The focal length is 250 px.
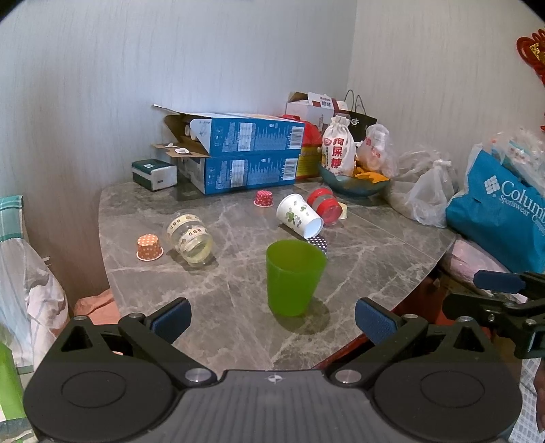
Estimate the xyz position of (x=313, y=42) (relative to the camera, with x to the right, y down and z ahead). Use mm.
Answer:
(181, -869, 849)

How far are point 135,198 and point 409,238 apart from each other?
71.3 centimetres

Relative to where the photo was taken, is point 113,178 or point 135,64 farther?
point 113,178

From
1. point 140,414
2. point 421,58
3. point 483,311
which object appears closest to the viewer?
point 140,414

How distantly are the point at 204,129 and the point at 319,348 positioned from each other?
52.1cm

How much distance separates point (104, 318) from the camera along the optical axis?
618 millimetres

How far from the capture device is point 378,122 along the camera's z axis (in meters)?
1.04

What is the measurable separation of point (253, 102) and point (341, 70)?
1.792ft

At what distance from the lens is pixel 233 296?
1.134 ft

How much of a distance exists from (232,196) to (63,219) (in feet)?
1.85

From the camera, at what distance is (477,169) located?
579 millimetres

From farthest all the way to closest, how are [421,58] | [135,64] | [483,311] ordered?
[421,58] → [135,64] → [483,311]

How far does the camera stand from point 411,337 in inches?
2.83

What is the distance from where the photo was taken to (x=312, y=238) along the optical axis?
45.1 centimetres

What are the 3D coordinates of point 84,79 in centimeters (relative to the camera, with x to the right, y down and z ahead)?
(-53.1, -45.6, 45.6)

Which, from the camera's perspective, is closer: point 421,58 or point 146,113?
point 146,113

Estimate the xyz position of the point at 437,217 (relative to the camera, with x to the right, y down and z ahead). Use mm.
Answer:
(496, -71, 643)

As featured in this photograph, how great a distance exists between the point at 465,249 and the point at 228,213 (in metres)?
0.68

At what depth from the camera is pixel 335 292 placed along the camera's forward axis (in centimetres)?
37.7

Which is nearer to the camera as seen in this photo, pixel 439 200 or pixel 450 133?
pixel 439 200

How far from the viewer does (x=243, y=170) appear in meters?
0.67

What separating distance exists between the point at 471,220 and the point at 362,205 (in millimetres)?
343

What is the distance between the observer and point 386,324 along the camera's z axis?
0.329 feet
